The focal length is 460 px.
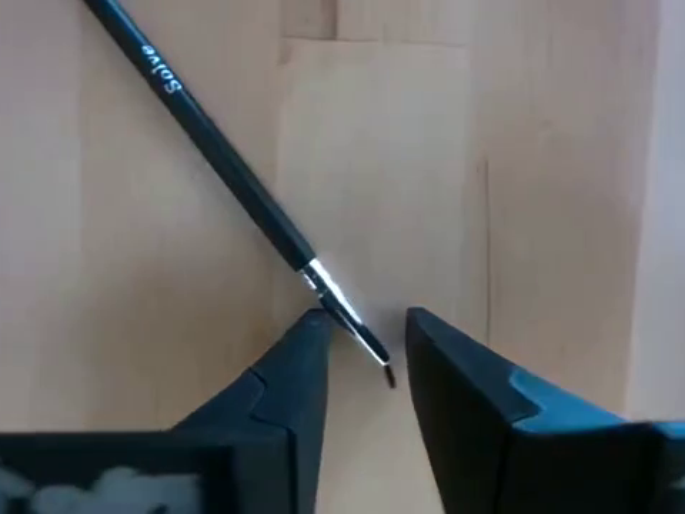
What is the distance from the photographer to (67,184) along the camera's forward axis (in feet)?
0.318

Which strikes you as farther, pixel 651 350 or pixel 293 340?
pixel 651 350

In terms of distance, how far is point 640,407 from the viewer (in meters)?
0.113

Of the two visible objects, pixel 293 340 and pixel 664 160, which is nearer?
pixel 293 340

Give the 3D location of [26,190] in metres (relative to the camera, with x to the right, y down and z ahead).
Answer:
(-0.067, -0.014, 0.096)

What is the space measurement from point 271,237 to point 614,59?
8.5 cm

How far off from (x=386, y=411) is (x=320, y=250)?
0.133 ft

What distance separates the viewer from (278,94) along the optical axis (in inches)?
3.87

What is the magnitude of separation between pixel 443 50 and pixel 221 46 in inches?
1.86

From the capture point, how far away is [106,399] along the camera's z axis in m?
0.103

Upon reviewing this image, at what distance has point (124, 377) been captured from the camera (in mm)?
103

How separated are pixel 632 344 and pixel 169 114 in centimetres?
11.8

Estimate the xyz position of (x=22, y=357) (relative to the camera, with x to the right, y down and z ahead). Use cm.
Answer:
(-7.1, 2.2, 10.0)

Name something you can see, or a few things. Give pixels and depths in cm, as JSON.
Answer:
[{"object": "black-handled brush", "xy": [233, 170], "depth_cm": 9.7}]

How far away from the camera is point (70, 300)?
0.100m

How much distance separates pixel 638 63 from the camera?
104 millimetres

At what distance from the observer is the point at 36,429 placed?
0.102 meters
